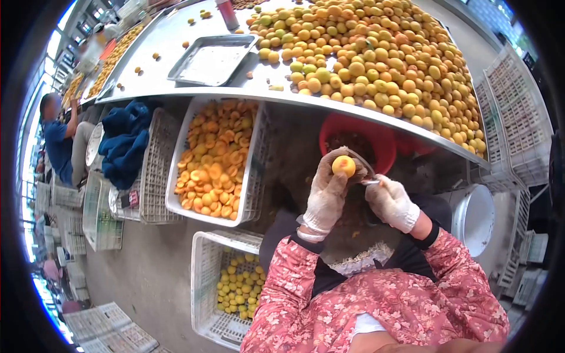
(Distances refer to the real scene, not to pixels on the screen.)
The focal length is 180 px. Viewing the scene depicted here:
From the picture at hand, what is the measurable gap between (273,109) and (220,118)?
0.902 feet

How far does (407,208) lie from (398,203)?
2.5cm

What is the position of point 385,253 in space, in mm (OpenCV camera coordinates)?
(359, 291, 561)

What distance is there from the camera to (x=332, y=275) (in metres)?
0.453

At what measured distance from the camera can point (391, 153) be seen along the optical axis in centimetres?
60.5

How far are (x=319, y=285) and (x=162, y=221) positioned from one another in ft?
2.269

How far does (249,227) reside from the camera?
839 millimetres

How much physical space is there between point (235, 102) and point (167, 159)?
41.2cm

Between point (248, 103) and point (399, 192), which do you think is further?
point (248, 103)

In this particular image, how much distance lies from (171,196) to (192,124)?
1.050ft

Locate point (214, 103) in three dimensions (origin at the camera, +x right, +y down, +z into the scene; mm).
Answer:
(-335, -320, 705)

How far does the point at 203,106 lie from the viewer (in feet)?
2.317

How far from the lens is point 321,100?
1.417 ft

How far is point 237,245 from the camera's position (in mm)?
561

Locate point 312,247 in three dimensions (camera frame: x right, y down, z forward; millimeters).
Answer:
(44, 139, 329)

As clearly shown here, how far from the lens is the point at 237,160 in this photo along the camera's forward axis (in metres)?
0.626

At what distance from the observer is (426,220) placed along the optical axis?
0.252m

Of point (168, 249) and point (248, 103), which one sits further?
point (168, 249)

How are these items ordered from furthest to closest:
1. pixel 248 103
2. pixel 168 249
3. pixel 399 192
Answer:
pixel 168 249, pixel 248 103, pixel 399 192

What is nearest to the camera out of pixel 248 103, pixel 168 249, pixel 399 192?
pixel 399 192

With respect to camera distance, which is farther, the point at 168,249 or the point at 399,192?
the point at 168,249

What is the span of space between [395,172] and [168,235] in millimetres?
1285

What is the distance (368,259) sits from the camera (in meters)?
0.577
